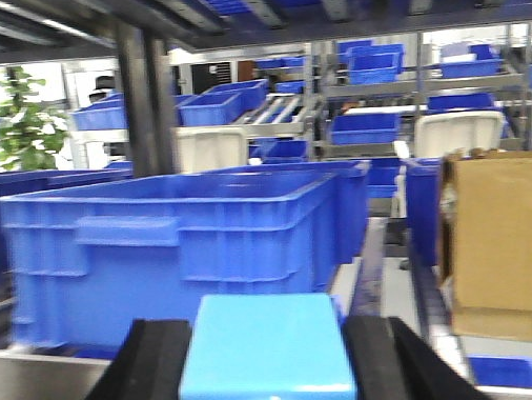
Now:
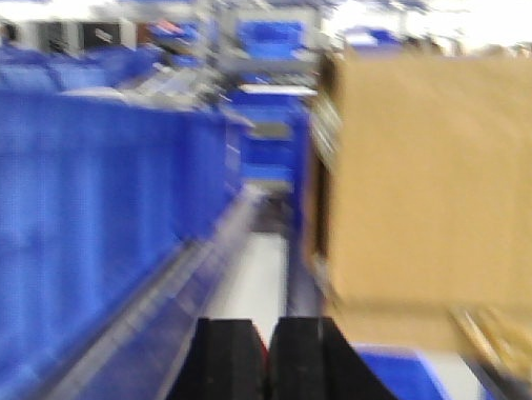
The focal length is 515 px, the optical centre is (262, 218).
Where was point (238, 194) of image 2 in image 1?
[362, 222]
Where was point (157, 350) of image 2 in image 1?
hidden
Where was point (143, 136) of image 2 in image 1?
[318, 200]
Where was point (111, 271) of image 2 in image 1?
hidden
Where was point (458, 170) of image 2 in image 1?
out of view
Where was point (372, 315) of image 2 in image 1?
[482, 317]
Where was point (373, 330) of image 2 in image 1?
[483, 326]
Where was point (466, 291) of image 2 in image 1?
out of view
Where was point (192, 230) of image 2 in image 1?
[339, 256]
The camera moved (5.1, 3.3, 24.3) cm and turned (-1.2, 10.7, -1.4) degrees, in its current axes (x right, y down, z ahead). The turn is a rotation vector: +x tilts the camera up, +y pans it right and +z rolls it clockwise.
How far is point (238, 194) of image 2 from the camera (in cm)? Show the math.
In image 1: (362, 222)
Lens distortion: small
Corrected for the turn = (362, 222) rotated by (1.2, -10.7, 1.4) degrees = (265, 212)
Shift in x = 265 − 238 = 27 px
Pixels from centre = 265 − 262 = 3 px
Depth = (focal length × move right − pixels from centre × move ahead) ÷ shift = (515 × 5.1 − 3 × 24.3) ÷ 27 = (2626.5 − 72.9) ÷ 27 = 2553.6 ÷ 27 = 94.6 cm
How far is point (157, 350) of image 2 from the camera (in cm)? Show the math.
In image 1: hidden, so can't triangulate
Estimated depth ≈ 29.9 cm
